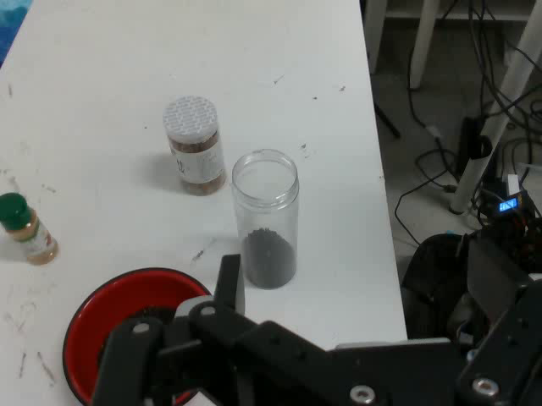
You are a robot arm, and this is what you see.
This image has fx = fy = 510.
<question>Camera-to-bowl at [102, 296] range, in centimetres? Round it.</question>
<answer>approximately 53 cm</answer>
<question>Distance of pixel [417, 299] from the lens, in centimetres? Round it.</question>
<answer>approximately 101 cm</answer>
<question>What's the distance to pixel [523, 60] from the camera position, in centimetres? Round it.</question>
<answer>approximately 88 cm</answer>
